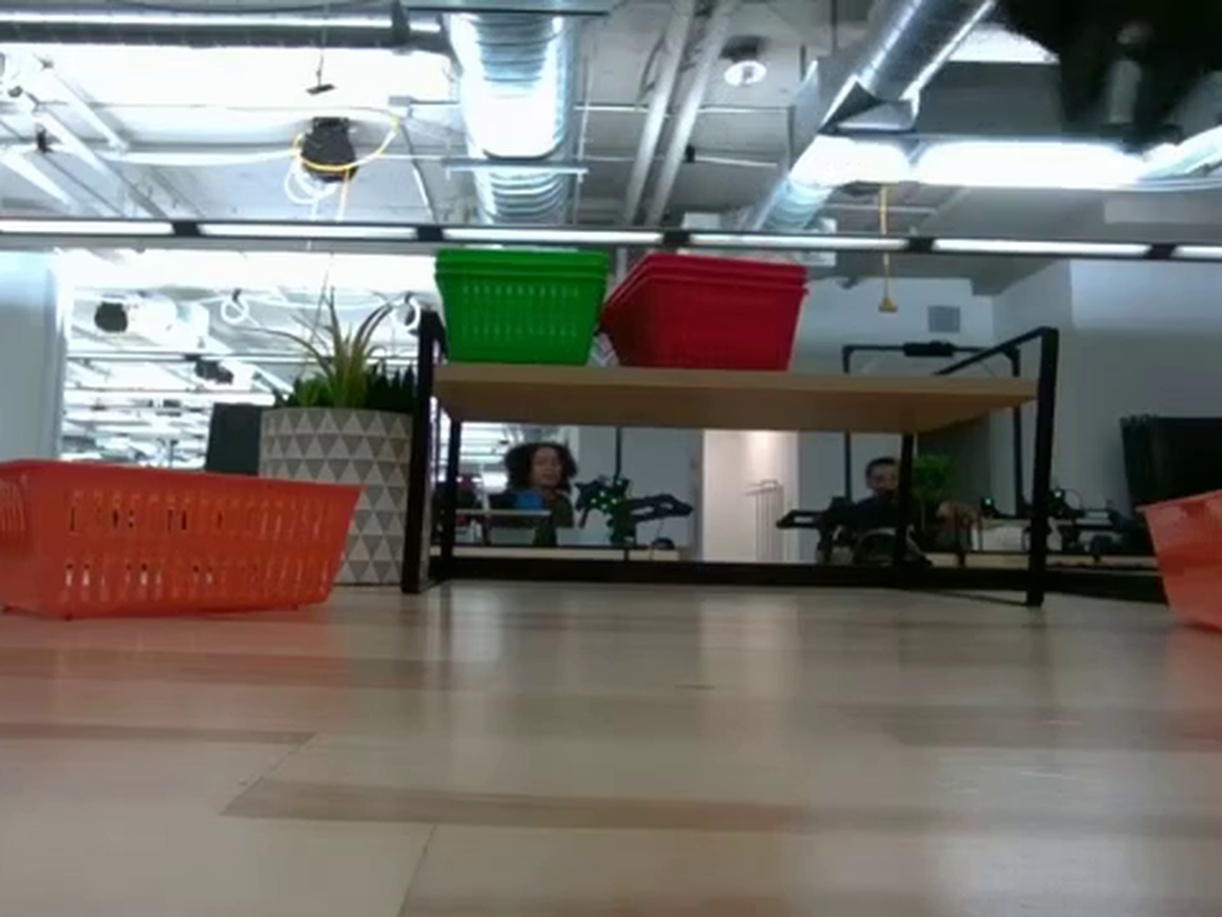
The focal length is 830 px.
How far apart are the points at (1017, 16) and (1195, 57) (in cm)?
10.4
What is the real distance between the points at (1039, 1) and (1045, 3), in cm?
0.3
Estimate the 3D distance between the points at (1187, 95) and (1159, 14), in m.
0.061
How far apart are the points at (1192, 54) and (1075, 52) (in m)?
0.060
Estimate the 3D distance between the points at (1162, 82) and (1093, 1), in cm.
6.5
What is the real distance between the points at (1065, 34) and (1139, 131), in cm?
6.4
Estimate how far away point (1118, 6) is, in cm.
39.1
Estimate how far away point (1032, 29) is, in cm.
48.8
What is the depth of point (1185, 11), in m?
0.424
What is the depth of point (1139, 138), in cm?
42.6
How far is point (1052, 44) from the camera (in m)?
0.420
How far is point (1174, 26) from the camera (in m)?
0.427
